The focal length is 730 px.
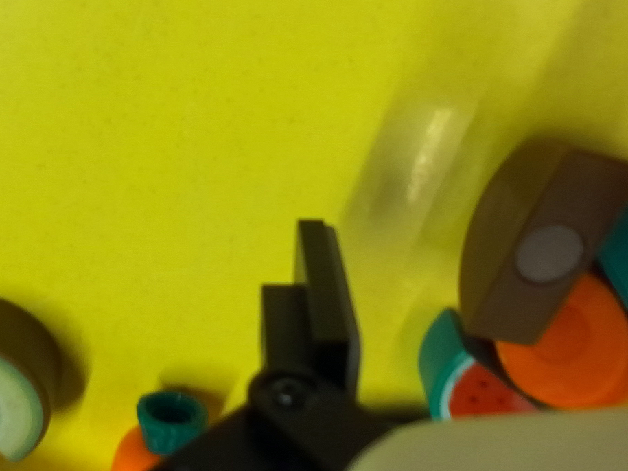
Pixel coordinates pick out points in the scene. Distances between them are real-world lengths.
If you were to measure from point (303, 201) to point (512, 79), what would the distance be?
5.8 centimetres

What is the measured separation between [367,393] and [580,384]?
62mm

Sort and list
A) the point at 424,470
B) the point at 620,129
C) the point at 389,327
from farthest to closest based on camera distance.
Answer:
the point at 389,327, the point at 620,129, the point at 424,470

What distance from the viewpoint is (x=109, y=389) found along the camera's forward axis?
0.217 metres

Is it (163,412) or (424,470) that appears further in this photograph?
(163,412)

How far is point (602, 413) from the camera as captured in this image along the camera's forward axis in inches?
3.18

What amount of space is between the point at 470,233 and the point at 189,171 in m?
0.076

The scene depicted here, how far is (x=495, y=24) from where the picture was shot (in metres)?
0.176

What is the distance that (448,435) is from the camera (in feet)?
0.253

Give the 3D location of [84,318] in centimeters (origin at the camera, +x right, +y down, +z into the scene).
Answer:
(-6.6, 2.4, 20.3)

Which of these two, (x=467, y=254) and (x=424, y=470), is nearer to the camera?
(x=424, y=470)

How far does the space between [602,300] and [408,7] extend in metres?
0.088

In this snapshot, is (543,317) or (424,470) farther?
(543,317)

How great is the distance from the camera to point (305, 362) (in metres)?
0.109

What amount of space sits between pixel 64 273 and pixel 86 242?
12mm

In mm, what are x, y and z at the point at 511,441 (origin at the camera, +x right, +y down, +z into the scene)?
(20, 21, 76)

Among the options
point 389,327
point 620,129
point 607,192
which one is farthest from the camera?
point 389,327

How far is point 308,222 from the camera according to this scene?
14.0 cm

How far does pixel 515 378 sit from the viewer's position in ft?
0.662

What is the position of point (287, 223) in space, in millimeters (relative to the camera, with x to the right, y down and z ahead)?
(-7, -3, 195)

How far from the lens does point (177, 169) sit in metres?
0.184

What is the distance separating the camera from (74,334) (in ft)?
0.673
